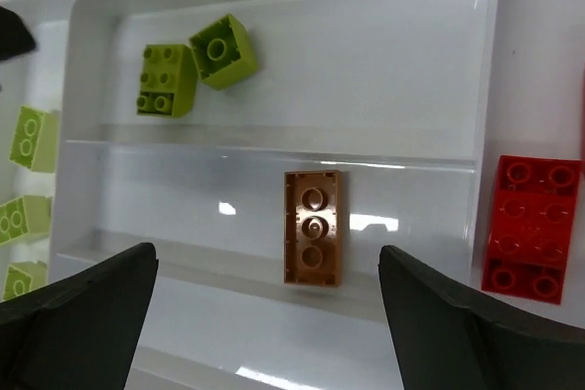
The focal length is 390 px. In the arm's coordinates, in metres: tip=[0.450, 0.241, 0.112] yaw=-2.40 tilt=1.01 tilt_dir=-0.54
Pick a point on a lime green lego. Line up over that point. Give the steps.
Lime green lego: at (169, 75)
Where the gripper would land: (327, 247)
Offset right in the picture: about -0.097 m
Offset up in the picture: about 0.108 m
Picture right, in the arm's axes = (cos(yaw), sin(yaw)) = (cos(-2.40), sin(-2.40)) = (-0.737, -0.675)
Picture up, in the arm's axes = (-sin(yaw), cos(yaw)) = (0.675, -0.737)
Move = offset right * picture right + offset up * picture up = -0.097 * (-0.737, -0.675) + 0.108 * (0.675, -0.737) = (0.144, -0.014) m
Goal = tip + move = (0.450, 0.241) + (0.144, -0.014) = (0.594, 0.227) m
Distance to move = sqrt(0.144^2 + (-0.014)^2) = 0.145 m
Lined up before the move (within 0.02 m)? 0.145 >= 0.02, so no
